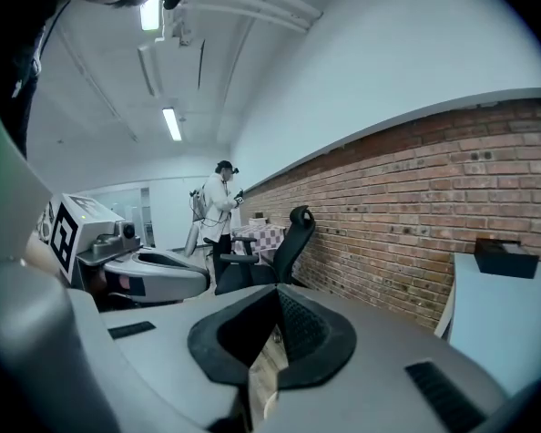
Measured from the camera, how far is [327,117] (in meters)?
0.819

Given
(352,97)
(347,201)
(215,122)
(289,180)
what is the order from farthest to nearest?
(215,122)
(289,180)
(347,201)
(352,97)

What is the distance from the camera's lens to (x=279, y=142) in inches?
57.25

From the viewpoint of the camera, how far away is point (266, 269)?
129.8 cm

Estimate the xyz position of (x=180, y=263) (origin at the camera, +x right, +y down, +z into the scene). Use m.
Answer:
(-0.106, 0.055, 0.142)

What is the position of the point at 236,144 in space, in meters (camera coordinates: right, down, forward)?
(-0.889, -1.857, 3.278)

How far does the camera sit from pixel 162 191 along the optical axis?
11.207 feet

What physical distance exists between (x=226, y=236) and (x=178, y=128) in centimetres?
268.0

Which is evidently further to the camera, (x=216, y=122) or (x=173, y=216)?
(x=173, y=216)

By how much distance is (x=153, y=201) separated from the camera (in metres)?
3.317

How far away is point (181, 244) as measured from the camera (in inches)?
144.79

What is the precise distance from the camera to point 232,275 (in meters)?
1.103

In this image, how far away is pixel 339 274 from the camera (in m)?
1.035

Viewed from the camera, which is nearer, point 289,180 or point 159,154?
point 289,180

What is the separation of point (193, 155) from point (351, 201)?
4413mm

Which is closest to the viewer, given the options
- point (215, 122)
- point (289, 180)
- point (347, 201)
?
point (347, 201)

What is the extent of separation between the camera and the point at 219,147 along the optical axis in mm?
3978

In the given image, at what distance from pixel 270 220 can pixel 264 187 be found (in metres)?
0.568

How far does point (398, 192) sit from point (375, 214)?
19.6cm

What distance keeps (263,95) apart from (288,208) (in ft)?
5.679

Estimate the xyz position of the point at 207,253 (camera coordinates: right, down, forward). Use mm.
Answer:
(-1662, 975, 3374)

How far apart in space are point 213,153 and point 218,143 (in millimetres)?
366

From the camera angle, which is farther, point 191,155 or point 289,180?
point 191,155
